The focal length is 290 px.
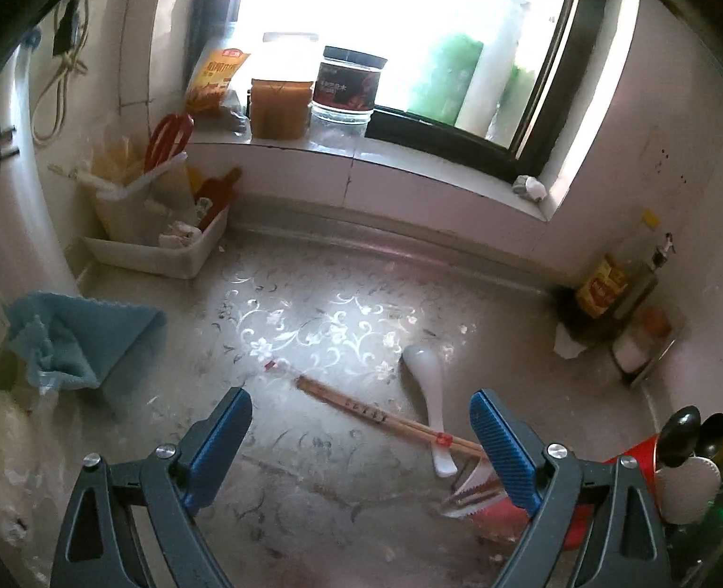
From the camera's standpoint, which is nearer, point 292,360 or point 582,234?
point 292,360

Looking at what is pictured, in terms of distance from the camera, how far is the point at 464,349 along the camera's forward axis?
12.52 inches

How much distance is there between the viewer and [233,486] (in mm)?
170

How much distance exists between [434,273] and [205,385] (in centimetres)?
32.2

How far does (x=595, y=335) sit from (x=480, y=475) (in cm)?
39.5

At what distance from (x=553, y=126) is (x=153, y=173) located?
0.54 metres

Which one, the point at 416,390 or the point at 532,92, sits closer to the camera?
the point at 416,390

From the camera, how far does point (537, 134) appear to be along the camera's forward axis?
0.35 metres

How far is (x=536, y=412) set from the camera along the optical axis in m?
0.28

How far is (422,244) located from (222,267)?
0.27m

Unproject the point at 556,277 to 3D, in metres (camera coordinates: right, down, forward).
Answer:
(0.339, -0.033, 0.423)

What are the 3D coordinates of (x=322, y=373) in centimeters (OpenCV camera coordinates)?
(-3.7, 7.3, 26.0)

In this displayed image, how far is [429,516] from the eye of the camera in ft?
0.60

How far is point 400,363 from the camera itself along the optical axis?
28.6cm

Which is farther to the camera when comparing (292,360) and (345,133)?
(345,133)

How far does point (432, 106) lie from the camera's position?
0.53 meters

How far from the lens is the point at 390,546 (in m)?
0.16

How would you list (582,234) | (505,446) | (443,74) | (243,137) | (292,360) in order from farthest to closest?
(443,74)
(582,234)
(243,137)
(292,360)
(505,446)

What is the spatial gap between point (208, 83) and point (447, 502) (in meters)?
0.56

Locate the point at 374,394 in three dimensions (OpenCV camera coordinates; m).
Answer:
(0.012, 0.092, 0.256)

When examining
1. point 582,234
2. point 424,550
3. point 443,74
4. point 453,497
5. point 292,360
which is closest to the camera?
point 424,550

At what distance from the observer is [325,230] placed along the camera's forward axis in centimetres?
38.8

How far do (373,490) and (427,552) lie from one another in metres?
0.07
